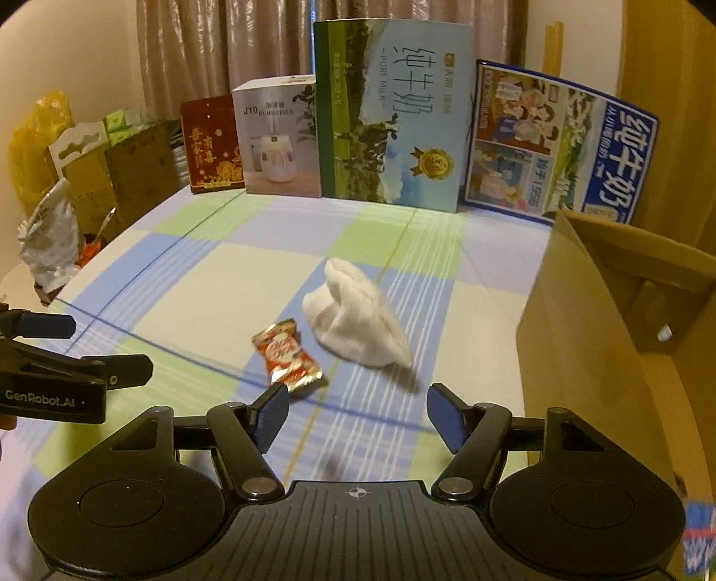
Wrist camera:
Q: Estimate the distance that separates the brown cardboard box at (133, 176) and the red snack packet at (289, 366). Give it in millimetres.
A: 1053 mm
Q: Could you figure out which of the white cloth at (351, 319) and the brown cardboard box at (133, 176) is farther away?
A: the brown cardboard box
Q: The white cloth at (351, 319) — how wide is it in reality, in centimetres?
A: 8.3 cm
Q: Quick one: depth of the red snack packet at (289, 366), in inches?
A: 9.5 in
